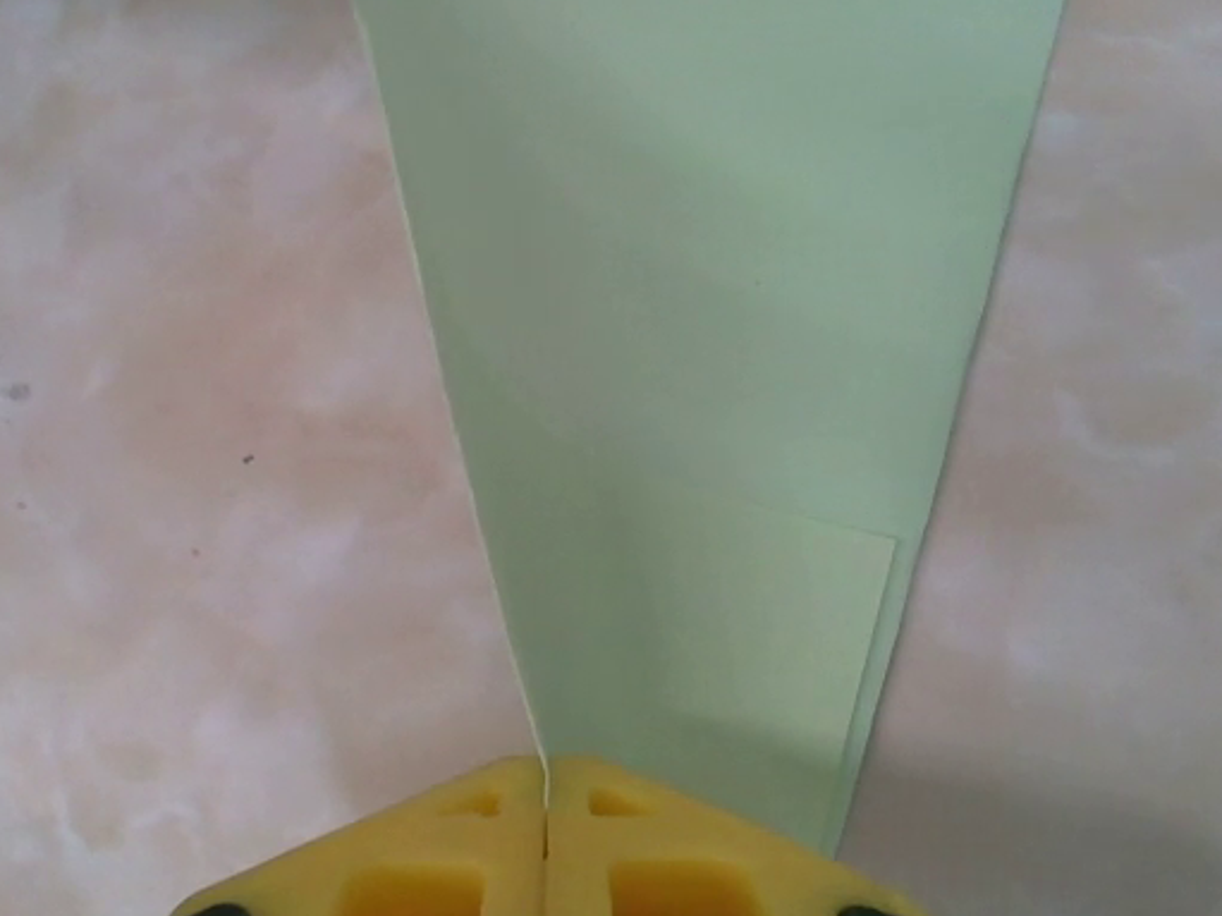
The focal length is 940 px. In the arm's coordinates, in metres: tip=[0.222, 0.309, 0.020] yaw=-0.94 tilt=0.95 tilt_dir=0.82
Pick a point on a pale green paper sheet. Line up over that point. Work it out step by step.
Pale green paper sheet: at (713, 123)
Going straight down, the gripper lands at: (581, 818)
Gap right in the picture ≈ 0.023 m
Gap up in the picture ≈ 0.093 m
Picture right, in the arm's axes = (cos(yaw), sin(yaw)) = (cos(-0.94), sin(-0.94)) = (0.590, -0.808)
Picture up, in the arm's axes = (-sin(yaw), cos(yaw)) = (0.808, 0.590)
Move = gap right · picture right + gap up · picture up = 0.023 · (0.590, -0.808) + 0.093 · (0.808, 0.590) = (0.089, 0.036) m
Goal = tip + move = (0.222, 0.309) + (0.089, 0.036) = (0.311, 0.345) m
Length of the move = √(0.089² + 0.036²) = 0.096 m
Lined up before the move (within 0.02 m)? 0.096 ≥ 0.02, so no
